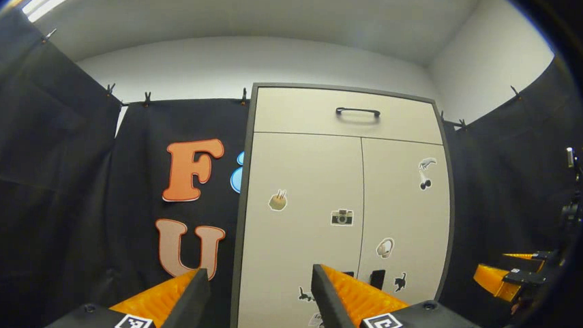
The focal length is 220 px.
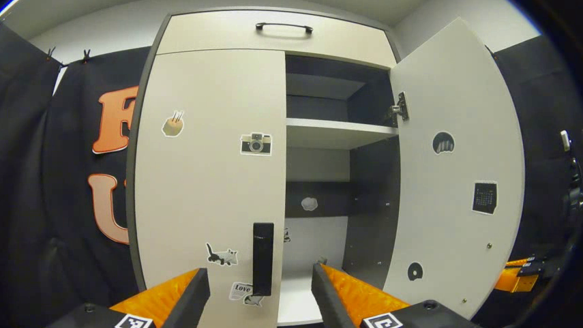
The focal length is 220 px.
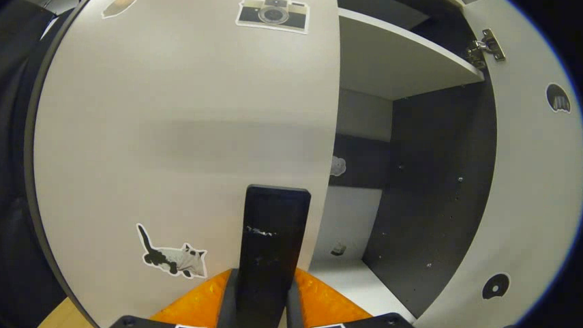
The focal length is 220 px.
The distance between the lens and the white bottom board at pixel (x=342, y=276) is 16.6 inches.
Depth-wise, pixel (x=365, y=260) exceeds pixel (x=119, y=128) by 14.4 inches.
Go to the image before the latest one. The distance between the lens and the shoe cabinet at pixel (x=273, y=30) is 14.9 inches.
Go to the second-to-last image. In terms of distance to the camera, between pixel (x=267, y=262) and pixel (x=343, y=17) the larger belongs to pixel (x=343, y=17).
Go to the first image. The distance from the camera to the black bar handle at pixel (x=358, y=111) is 21.2 inches.
